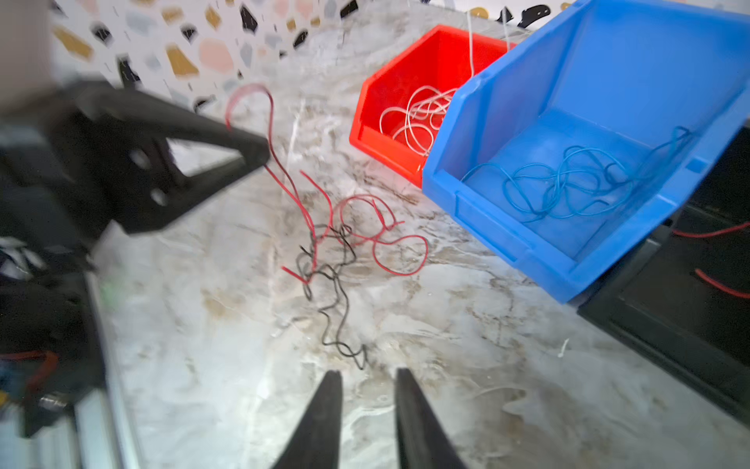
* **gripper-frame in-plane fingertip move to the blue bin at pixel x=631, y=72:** Right 26.4cm / up 10.5cm
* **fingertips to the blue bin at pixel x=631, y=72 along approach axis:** 24.5cm
